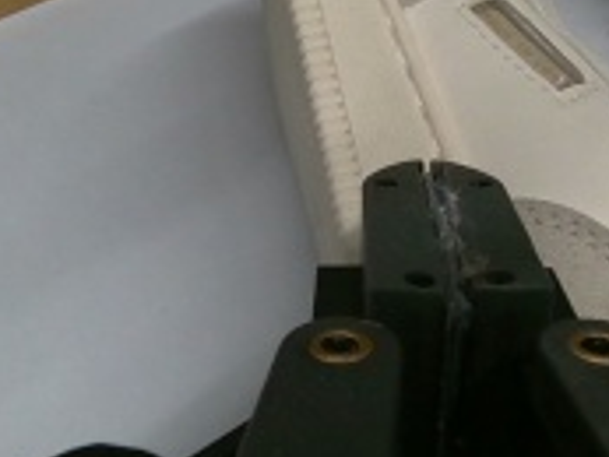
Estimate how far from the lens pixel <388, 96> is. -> 5.0 inches
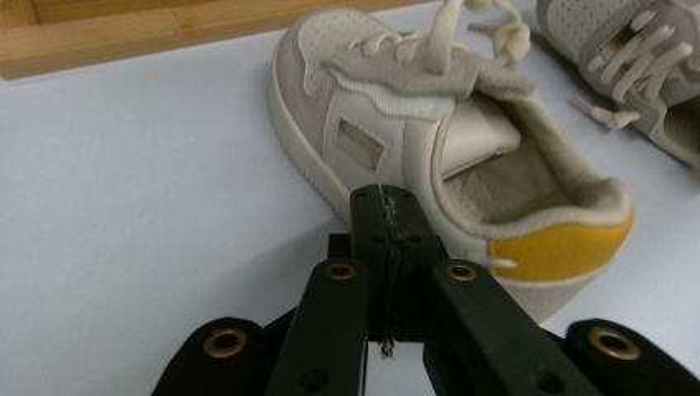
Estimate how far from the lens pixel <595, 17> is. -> 8.2 inches
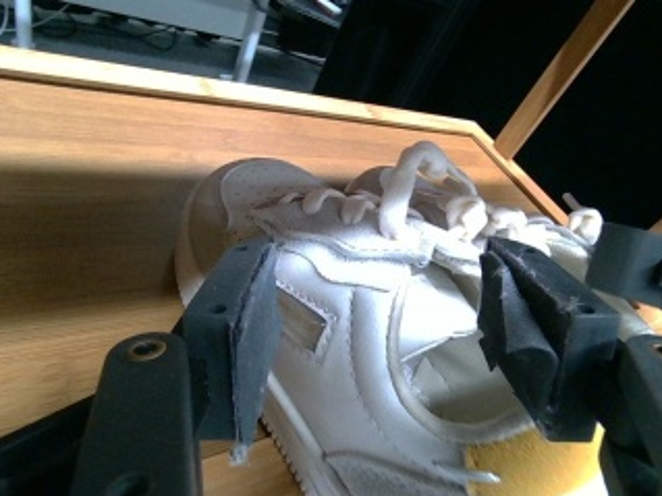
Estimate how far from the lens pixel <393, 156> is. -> 12.1 inches
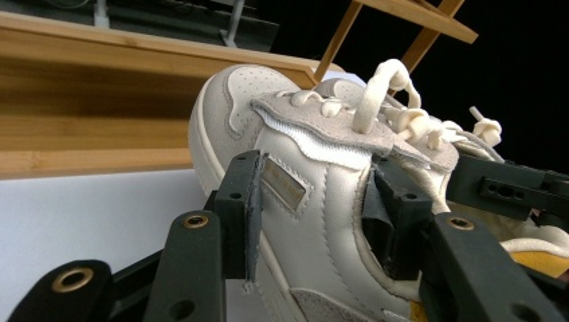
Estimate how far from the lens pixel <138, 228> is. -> 8.7 inches
